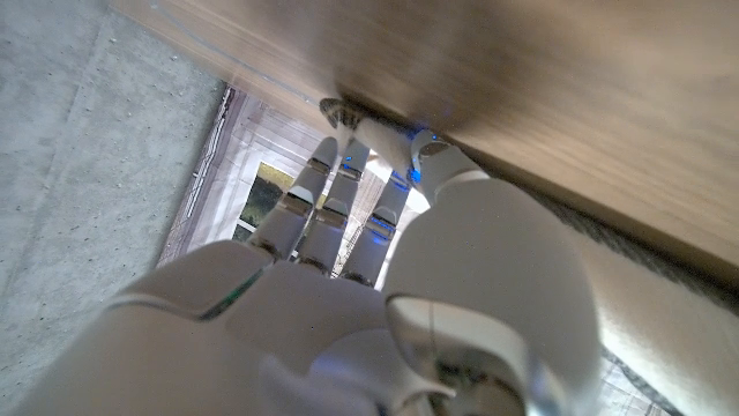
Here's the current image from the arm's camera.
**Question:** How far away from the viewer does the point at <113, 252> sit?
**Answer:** ~50.0cm

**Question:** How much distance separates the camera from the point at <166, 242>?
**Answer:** ~57.8cm

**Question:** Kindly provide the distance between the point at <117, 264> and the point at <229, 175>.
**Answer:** ~27.3cm

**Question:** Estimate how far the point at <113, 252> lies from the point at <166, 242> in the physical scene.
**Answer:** ~8.8cm

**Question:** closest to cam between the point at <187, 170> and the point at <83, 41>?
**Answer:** the point at <83, 41>

